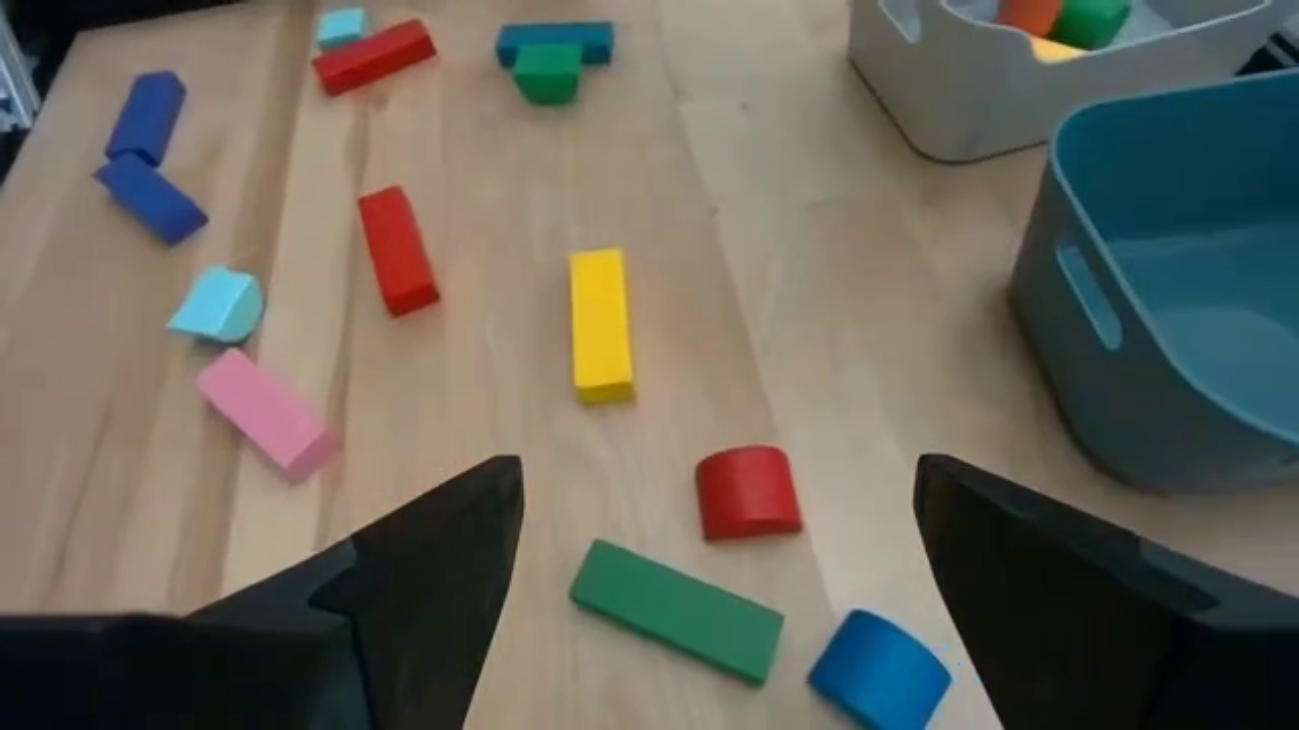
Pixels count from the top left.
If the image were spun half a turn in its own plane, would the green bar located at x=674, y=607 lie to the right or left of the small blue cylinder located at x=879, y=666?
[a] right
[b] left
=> [a] right
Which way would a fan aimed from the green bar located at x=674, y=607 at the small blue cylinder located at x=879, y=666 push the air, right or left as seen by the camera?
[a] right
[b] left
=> [a] right
